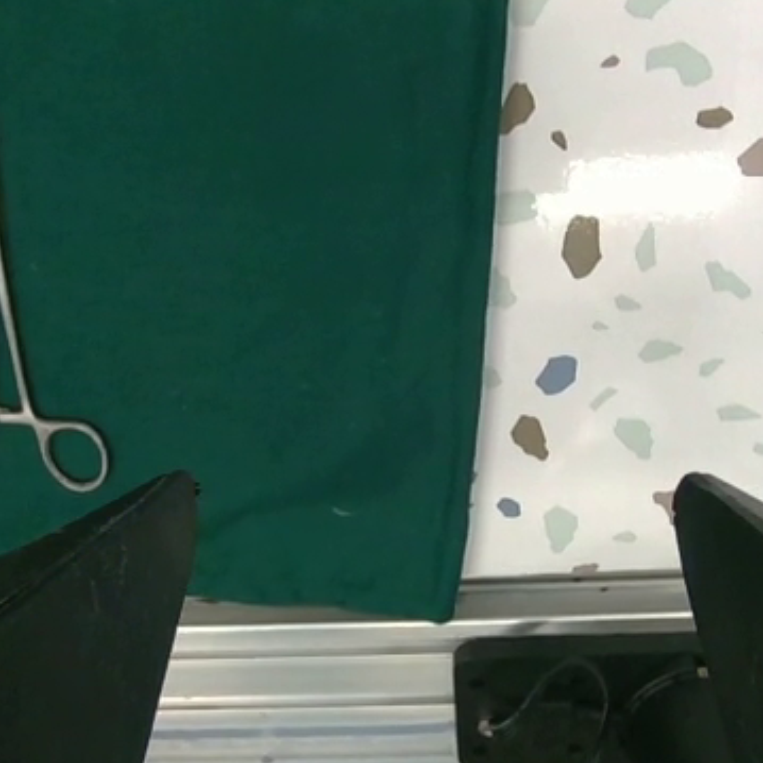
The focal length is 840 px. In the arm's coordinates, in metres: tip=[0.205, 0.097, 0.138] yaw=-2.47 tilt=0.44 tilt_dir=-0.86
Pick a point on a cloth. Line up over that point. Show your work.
Cloth: at (239, 66)
Spot straight below the gripper: (446, 281)
Error right in the image ~ -0.059 m
Error up in the image ~ 0.064 m
Image right, in the arm's axes = (cos(yaw), sin(yaw)) = (cos(-2.47), sin(-2.47)) = (-0.783, -0.622)
Image up, in the arm's axes = (-sin(yaw), cos(yaw)) = (0.622, -0.783)
Move = error right * image right + error up * image up = -0.059 * (-0.783, -0.622) + 0.064 * (0.622, -0.783) = (0.086, -0.013) m
Target = tip + move = (0.205, 0.097) + (0.086, -0.013) = (0.291, 0.084) m
Length of the move = sqrt(0.086**2 + (-0.013)**2) = 0.087 m
Already lined up (within 0.02 m)? 0.087 >= 0.02, so no
